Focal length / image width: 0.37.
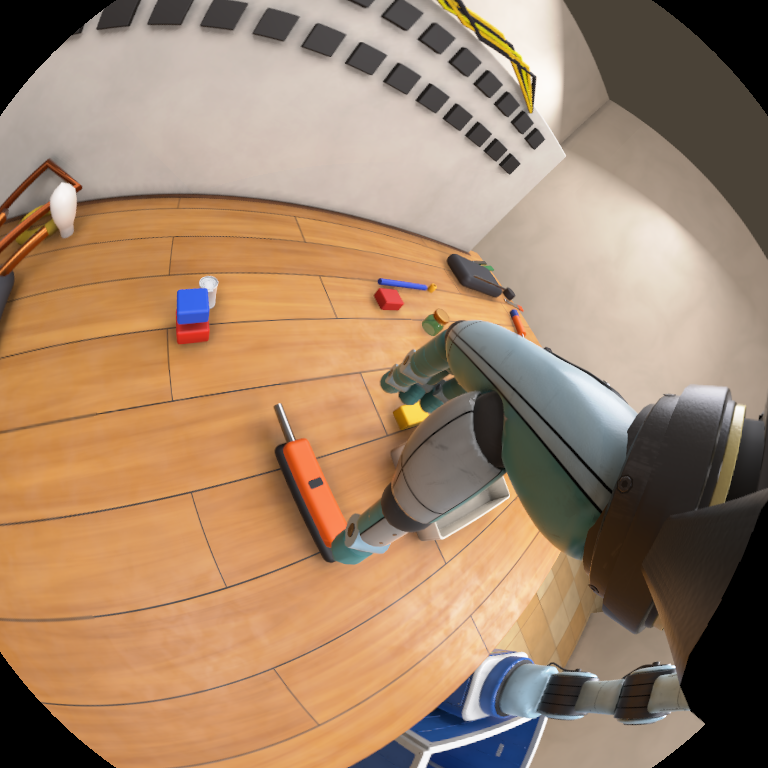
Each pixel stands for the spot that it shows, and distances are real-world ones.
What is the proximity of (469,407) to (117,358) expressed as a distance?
47.1 centimetres

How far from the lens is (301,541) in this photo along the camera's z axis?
0.330 m

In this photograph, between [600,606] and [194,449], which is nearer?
[194,449]

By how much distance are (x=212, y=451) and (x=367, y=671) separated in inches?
15.51

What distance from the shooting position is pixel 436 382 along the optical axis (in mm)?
227

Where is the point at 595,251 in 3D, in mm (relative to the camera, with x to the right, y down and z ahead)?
(1546, -968, 1496)

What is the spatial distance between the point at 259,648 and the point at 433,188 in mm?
1257

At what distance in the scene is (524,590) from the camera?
0.474m

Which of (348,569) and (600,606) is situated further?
(600,606)

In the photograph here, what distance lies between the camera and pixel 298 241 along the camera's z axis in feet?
2.064

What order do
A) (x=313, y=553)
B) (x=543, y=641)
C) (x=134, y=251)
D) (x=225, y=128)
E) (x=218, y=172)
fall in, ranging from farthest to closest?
(x=543, y=641) > (x=218, y=172) > (x=225, y=128) > (x=134, y=251) > (x=313, y=553)

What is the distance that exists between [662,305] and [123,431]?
8.166 feet

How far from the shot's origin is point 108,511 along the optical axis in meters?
0.202

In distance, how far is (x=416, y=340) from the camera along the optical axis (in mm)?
677

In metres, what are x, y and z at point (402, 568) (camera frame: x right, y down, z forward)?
(0.029, 0.292, 0.381)

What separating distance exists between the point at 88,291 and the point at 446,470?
1.982 feet

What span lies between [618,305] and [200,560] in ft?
7.756

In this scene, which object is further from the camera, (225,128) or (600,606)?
(600,606)

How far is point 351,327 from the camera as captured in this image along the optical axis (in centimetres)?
57.8

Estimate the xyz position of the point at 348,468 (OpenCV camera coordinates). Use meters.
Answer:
(-0.055, 0.132, 0.424)

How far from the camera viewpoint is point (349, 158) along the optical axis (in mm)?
627

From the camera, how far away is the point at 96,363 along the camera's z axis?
10.29 inches

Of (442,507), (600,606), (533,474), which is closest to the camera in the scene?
(533,474)
